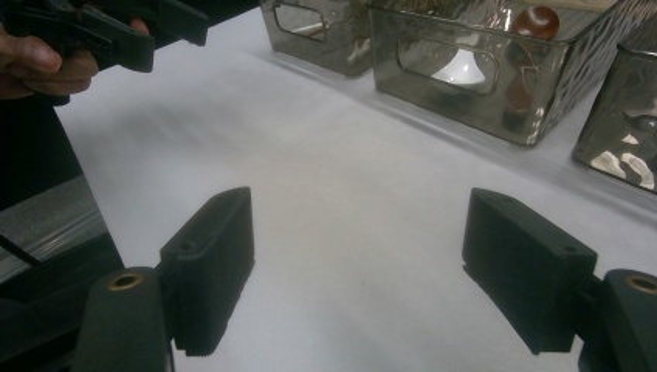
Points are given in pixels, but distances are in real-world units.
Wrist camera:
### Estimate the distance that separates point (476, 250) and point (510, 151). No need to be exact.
175 millimetres

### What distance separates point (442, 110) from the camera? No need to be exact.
270 millimetres

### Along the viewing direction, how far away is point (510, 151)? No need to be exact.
238 millimetres

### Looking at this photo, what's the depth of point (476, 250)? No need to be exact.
93 millimetres

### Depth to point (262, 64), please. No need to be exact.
401 millimetres

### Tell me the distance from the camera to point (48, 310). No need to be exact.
260 millimetres

